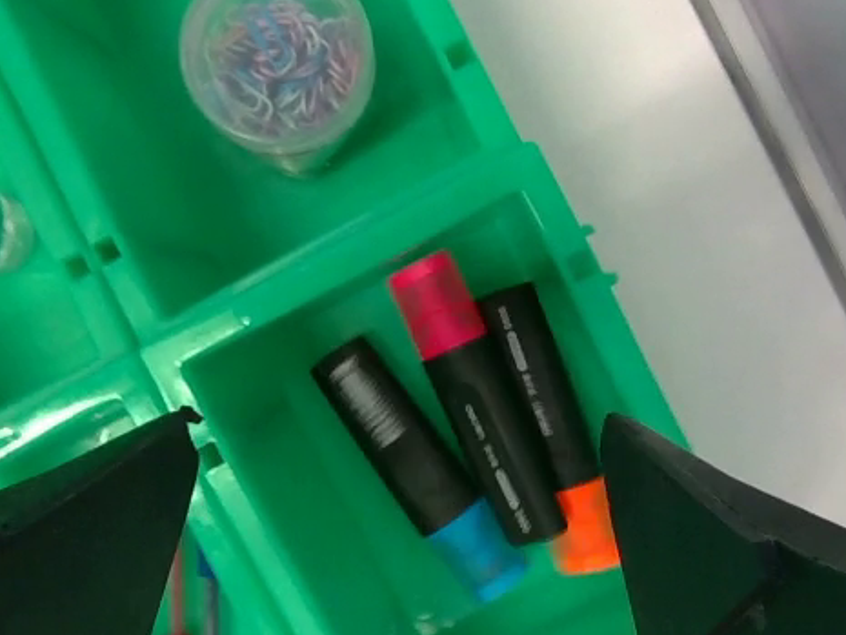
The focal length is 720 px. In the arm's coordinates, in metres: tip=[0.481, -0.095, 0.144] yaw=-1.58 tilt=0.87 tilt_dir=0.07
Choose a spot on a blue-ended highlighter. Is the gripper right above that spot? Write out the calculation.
Blue-ended highlighter: at (404, 450)
Going straight down, the gripper lands at: (433, 395)
Gap right in the image ≈ -0.010 m
Gap up in the image ≈ -0.020 m
Image right, in the arm's axes = (cos(yaw), sin(yaw)) = (cos(-1.58), sin(-1.58)) = (-0.009, -1.000)
Image up, in the arm's axes = (-sin(yaw), cos(yaw)) = (1.000, -0.009)
Move = gap right · image right + gap up · image up = -0.010 · (-0.009, -1.000) + (-0.020) · (1.000, -0.009) = (-0.020, 0.010) m
New position = tip + move = (0.481, -0.095) + (-0.020, 0.010) = (0.461, -0.085) m
Distance to move = √((-0.020)² + 0.010²) = 0.022 m
Lined up (within 0.02 m)? 0.022 ≥ 0.02, so no
